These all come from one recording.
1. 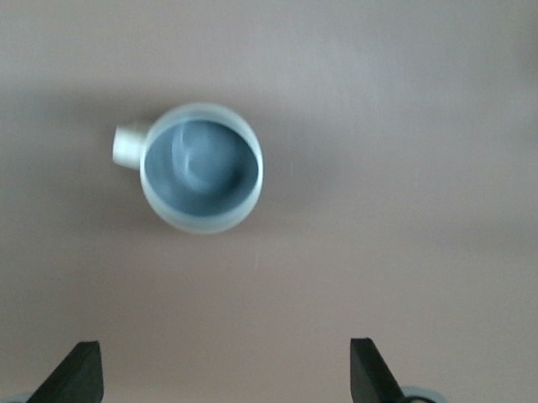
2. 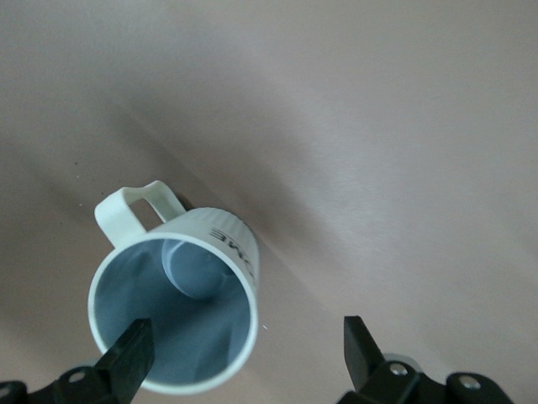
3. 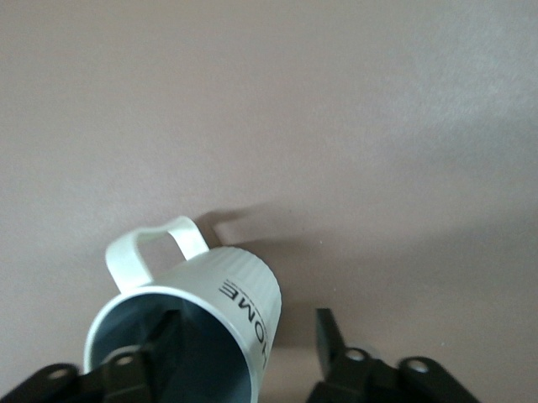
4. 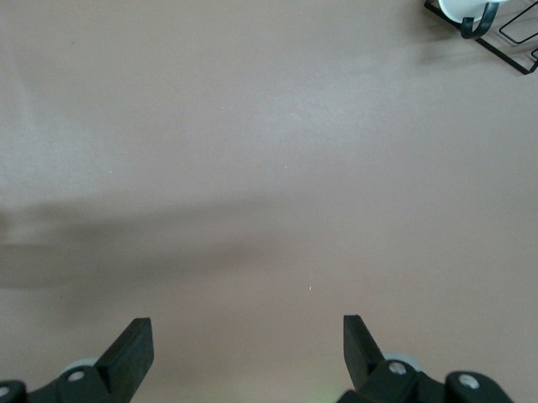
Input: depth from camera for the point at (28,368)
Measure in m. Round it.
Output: 0.67
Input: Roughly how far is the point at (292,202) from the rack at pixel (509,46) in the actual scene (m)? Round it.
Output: 0.47
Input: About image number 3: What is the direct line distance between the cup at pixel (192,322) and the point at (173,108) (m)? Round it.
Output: 0.14
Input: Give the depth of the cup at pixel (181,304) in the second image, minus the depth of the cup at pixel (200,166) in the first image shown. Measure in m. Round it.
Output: -0.14
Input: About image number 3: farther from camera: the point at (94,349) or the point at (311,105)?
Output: point at (311,105)
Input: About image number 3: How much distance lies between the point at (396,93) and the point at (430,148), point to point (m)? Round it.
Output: 0.04
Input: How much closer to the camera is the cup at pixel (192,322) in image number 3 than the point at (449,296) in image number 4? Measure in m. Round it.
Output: 0.46
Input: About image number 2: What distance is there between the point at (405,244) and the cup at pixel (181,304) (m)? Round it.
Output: 0.17
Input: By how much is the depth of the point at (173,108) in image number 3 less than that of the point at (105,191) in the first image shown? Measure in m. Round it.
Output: 0.16
